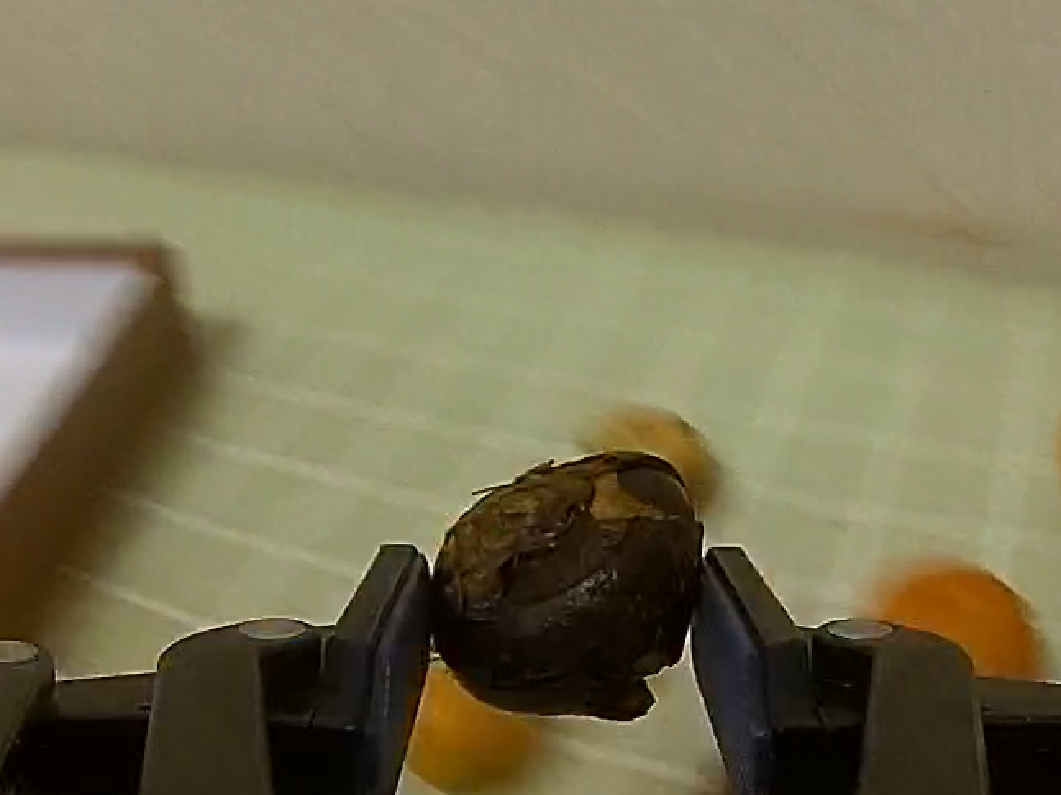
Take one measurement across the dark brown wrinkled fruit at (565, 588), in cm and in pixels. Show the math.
True size ≈ 3.0 cm
Edge pixels: (558, 714), (573, 462)
Size in the image = √((573 − 558)² + (714 − 462)²) = 252 px
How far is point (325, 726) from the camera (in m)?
0.096
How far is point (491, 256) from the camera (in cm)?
48.9
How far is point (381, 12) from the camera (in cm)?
53.7
